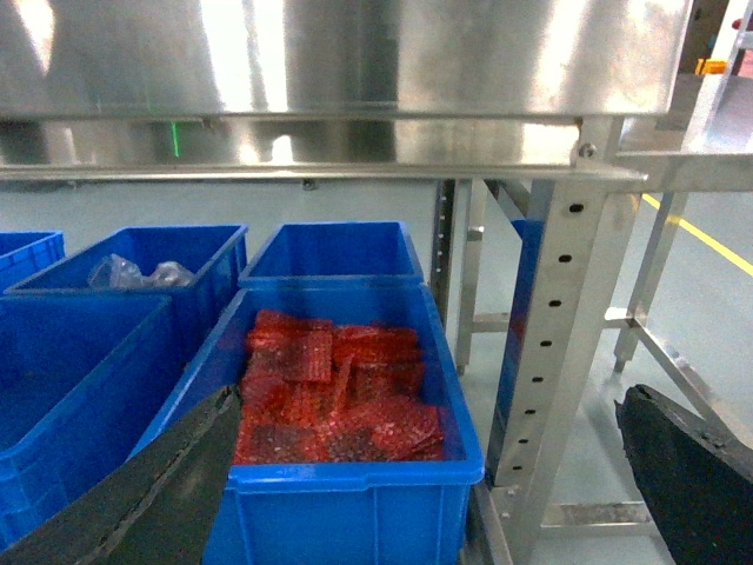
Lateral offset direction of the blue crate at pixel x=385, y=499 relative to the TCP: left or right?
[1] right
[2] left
2
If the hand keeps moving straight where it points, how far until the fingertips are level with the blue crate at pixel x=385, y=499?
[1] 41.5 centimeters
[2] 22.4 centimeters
2
